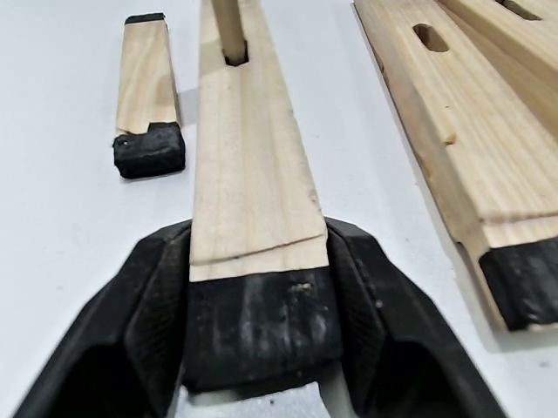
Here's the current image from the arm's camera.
**Measure the point at x=303, y=295 to the leg @ x=248, y=175, straight line. Round it.**
About 5 centimeters.

**Does the gap between the lens and the point at x=303, y=295 exceed 4 centimeters?**
Yep.

**How far are the point at x=353, y=97 and the point at x=114, y=138 from each other? Round it.**
About 12 centimeters.

**Range to the leg @ x=248, y=175? Round it.**
About 9 centimeters.

**What is the distance between the camera and the point at x=353, y=97? Round it.**
About 15 centimeters.

**If I'm looking through this camera, how far away is the point at x=114, y=138? Round it.**
About 12 centimeters.

